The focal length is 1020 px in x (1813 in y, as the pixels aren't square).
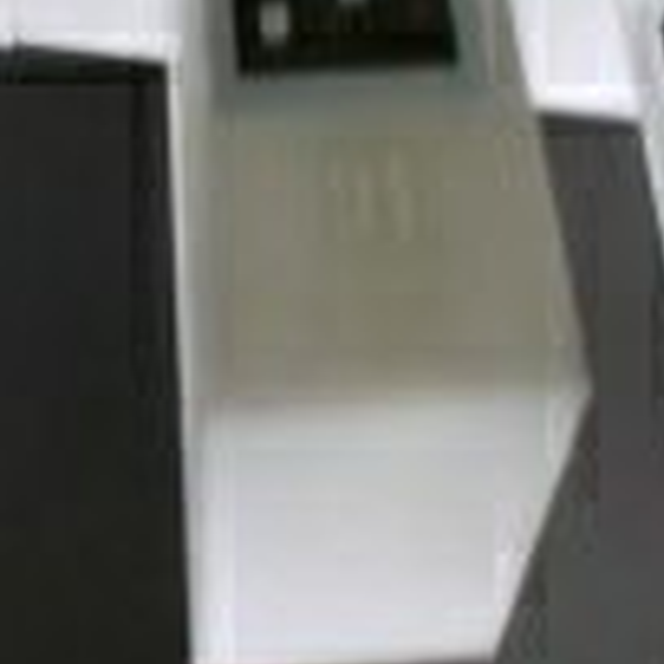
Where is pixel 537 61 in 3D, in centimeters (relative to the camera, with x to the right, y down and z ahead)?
(3.3, -2.5, 17.1)

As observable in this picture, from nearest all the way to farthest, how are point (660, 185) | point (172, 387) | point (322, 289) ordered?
point (322, 289), point (660, 185), point (172, 387)

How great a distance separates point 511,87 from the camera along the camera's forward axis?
93mm

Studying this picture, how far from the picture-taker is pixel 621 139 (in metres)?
0.227

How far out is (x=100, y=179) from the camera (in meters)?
0.221

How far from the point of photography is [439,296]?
8.5cm

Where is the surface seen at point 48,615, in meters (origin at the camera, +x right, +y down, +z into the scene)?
(-0.085, 0.048, 0.306)

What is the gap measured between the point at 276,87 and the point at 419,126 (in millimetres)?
13

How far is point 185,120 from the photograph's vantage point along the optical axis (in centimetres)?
9.0

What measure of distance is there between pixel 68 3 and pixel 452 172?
86 millimetres

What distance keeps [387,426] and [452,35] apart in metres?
0.023

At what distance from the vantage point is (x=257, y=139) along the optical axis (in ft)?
0.288

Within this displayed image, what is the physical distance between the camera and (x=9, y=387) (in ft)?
0.833

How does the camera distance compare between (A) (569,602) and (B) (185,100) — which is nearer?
(B) (185,100)

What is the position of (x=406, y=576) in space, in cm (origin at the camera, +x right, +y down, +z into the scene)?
(0.6, 1.2, 9.5)

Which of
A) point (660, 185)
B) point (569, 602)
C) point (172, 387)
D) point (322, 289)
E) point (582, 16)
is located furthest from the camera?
point (569, 602)

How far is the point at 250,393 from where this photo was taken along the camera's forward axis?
3.18 inches

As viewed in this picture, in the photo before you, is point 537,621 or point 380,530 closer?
point 380,530

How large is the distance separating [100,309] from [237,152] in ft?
0.530

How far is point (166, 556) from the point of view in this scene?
295mm

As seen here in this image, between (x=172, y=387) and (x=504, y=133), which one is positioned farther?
(x=172, y=387)
